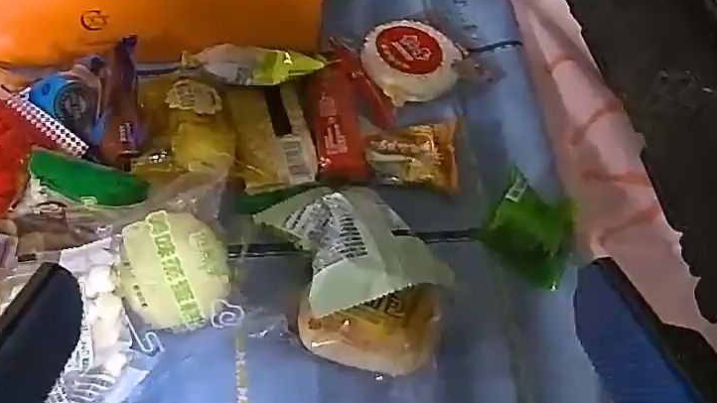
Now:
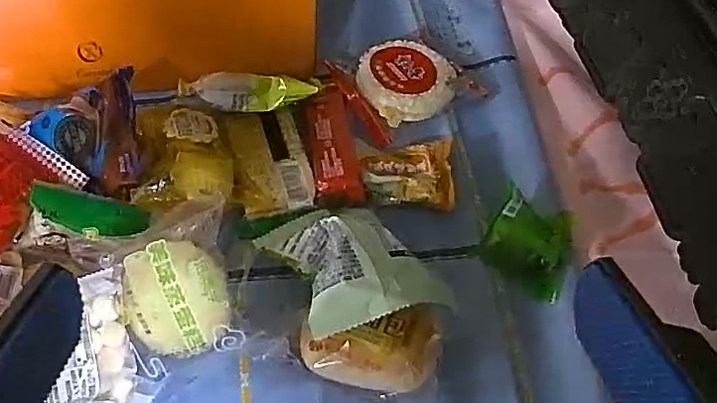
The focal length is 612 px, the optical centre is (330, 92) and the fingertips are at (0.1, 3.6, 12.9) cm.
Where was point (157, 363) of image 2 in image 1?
[152, 338]
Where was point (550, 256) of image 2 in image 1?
[552, 243]
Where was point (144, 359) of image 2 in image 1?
[139, 333]
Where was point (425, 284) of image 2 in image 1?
[427, 265]
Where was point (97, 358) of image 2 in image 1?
[92, 331]
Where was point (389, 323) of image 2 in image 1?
[390, 303]
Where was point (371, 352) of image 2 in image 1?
[370, 332]
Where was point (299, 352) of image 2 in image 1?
[297, 331]
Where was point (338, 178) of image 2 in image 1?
[341, 155]
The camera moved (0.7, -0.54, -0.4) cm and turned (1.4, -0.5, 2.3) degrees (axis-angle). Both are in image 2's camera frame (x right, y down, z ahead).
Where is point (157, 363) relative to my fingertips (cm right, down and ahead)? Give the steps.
Match in image 1: (152, 338)
Lens distortion: too large to triangulate
Depth by eye ≈ 27.7 cm
Right of the camera ≈ -8.7 cm
Down from the camera ≈ 13.6 cm
From the fingertips = (right, down, depth) − fingertips = (-8.7, 13.6, 27.7) − (0.1, 3.6, 12.9) = (-8.8, 10.0, 14.8) cm
Would the fingertips close on that exact spot? no
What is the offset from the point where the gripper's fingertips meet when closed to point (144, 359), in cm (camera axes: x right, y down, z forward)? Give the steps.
Match in image 1: (139, 333)
Lens distortion: too large to triangulate
Depth by eye ≈ 27.1 cm
Right of the camera ≈ -9.1 cm
Down from the camera ≈ 13.1 cm
From the fingertips = (right, down, depth) − fingertips = (-9.1, 13.1, 27.1) − (0.1, 3.6, 12.9) = (-9.2, 9.5, 14.2) cm
Would the fingertips close on that exact spot? no
